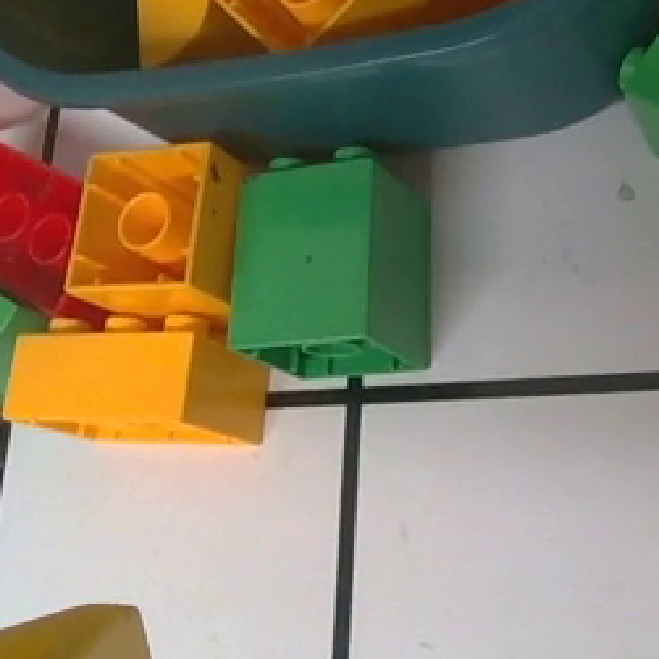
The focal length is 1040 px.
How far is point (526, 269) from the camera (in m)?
0.227
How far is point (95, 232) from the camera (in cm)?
22.2
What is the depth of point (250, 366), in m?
0.234
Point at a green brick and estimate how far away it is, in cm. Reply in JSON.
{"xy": [332, 263], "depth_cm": 20.8}
